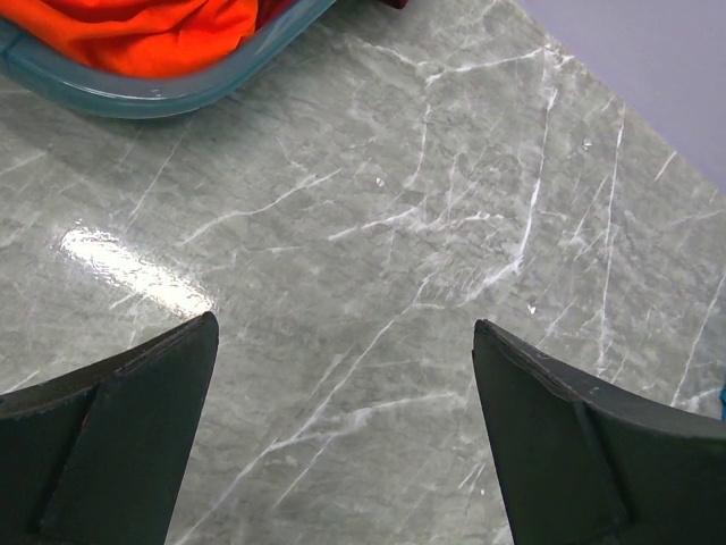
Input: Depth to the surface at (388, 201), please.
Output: about 355 millimetres
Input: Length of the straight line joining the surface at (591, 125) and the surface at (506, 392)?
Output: about 455 millimetres
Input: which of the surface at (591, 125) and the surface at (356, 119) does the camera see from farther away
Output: the surface at (591, 125)
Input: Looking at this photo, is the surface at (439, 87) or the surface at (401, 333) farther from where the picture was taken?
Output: the surface at (439, 87)
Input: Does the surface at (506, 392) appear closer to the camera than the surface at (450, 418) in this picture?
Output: yes
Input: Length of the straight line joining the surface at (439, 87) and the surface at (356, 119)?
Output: about 94 millimetres
